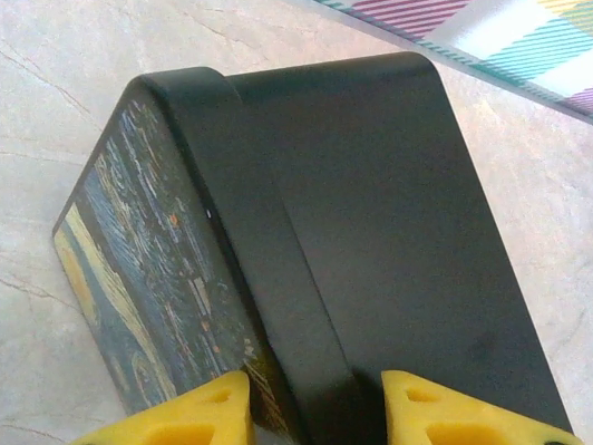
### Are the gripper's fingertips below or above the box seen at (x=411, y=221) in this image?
below

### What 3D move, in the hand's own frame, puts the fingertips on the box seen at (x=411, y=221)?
0.9 in to the right, 1.1 in up, 1.1 in forward

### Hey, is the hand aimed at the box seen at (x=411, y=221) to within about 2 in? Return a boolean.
true

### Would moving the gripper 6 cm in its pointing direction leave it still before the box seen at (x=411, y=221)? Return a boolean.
false

